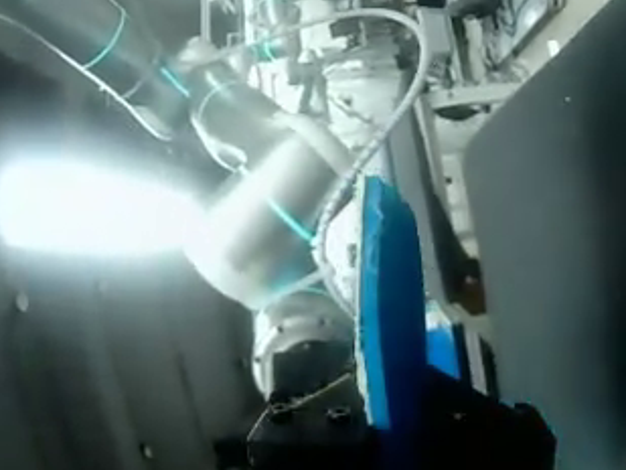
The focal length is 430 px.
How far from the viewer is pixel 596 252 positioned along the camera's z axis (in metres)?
0.23

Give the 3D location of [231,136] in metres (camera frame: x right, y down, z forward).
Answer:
(-0.084, -0.097, 0.420)

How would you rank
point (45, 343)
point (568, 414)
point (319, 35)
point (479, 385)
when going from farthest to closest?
point (319, 35)
point (45, 343)
point (479, 385)
point (568, 414)

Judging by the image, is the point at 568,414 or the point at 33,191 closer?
the point at 568,414

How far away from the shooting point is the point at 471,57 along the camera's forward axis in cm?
257.4

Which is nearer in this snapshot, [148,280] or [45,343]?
[45,343]

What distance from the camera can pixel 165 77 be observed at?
0.52m

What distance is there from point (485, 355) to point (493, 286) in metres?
0.80

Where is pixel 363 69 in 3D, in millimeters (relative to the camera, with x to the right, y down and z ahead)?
(451, -1593, 3906)

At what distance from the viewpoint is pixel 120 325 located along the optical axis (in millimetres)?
3365

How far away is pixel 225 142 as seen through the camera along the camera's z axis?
16.78 inches

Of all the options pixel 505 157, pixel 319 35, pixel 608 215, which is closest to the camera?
pixel 608 215

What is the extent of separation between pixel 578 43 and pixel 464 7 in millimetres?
1977

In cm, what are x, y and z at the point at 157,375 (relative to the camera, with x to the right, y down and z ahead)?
(-149.8, 129.6, 367.8)

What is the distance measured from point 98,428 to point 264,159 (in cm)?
326.4

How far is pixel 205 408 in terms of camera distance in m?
4.33

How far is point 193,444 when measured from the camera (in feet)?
12.76

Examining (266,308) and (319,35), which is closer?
(266,308)

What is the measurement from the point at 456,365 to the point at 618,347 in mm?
1135

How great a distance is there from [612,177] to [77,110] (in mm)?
3694

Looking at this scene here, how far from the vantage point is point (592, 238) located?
0.778ft

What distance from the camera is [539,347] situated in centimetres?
37.8

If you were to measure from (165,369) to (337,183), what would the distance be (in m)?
3.97
